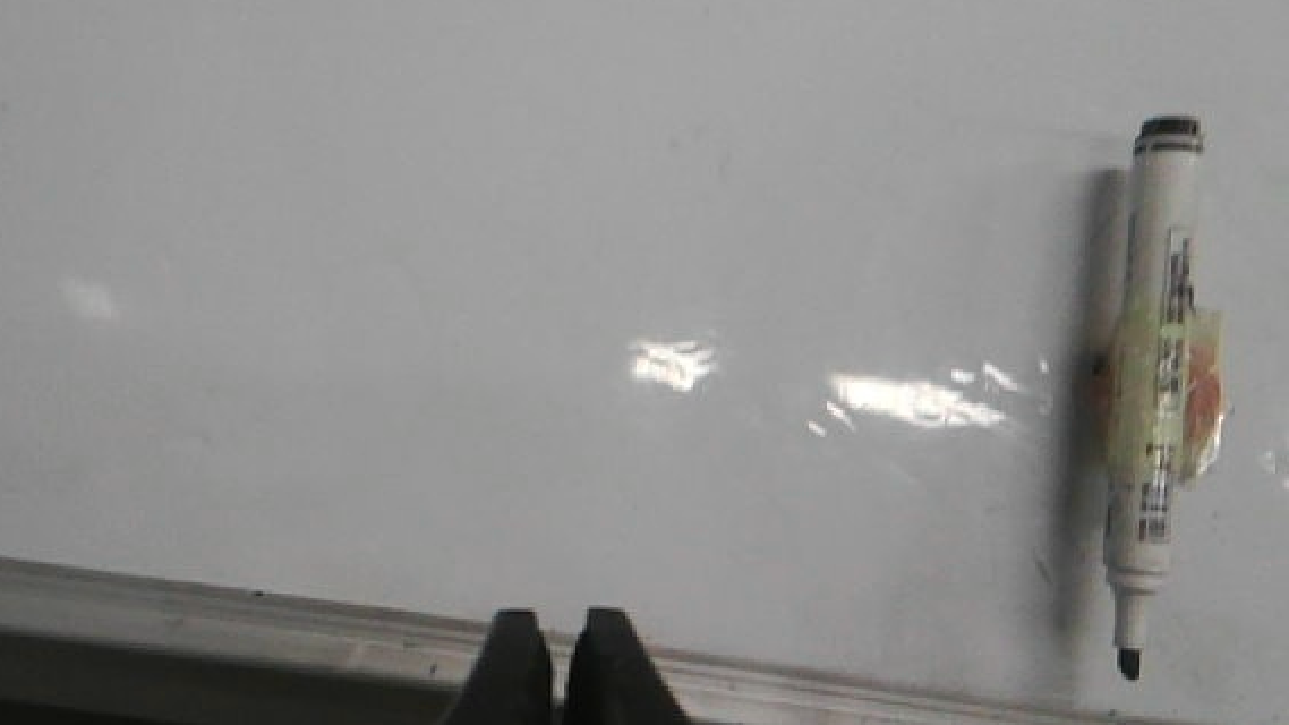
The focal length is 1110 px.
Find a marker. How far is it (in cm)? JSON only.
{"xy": [1156, 454], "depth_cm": 26.8}
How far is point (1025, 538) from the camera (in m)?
0.292
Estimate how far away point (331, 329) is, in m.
0.297
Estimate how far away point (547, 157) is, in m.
0.295
